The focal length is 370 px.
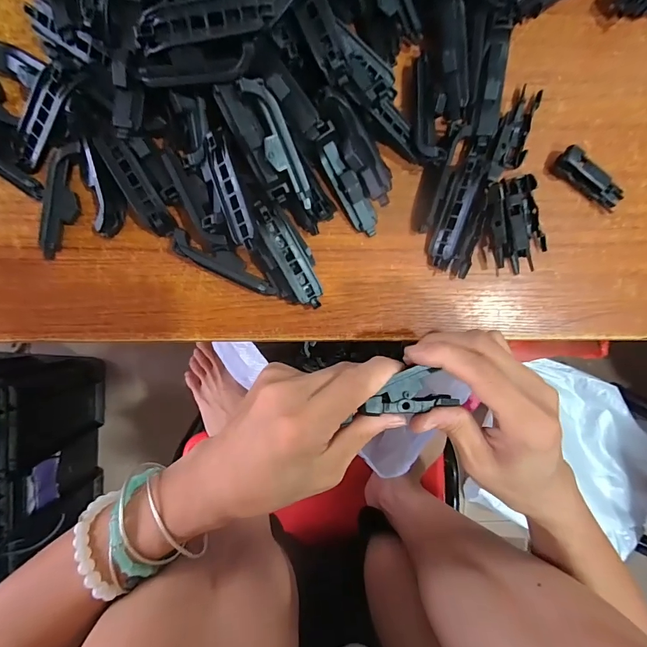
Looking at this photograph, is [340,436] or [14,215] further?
[14,215]

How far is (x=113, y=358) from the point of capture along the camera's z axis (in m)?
0.83

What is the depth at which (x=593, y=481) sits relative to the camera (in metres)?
0.75

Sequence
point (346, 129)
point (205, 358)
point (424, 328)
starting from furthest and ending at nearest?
point (205, 358)
point (424, 328)
point (346, 129)

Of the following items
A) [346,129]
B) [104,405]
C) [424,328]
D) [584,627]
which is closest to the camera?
[584,627]

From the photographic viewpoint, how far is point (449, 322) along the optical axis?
27.6 centimetres

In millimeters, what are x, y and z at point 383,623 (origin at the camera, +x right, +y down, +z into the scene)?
(51, 251, 295)

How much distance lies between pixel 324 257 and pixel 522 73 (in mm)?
190

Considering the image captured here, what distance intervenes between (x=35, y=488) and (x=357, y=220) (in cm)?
74.2

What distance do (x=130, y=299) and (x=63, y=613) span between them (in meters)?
0.19

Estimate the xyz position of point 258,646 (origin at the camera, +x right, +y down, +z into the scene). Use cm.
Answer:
(-3.3, 16.6, 18.2)

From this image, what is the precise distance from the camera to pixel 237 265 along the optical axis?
10.19 inches

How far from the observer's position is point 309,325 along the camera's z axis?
271mm

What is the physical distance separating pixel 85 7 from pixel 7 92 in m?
0.09

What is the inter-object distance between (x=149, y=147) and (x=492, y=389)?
0.840 ft

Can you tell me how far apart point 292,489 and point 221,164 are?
19.5cm

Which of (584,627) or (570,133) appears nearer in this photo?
(584,627)

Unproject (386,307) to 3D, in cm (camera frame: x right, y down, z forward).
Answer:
(4.7, -1.1, 27.3)

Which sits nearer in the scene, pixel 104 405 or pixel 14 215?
pixel 14 215

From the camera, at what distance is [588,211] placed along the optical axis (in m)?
0.28

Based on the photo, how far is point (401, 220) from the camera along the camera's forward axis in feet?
0.90

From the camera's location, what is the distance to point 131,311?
0.27 meters

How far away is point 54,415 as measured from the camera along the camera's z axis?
2.266 ft
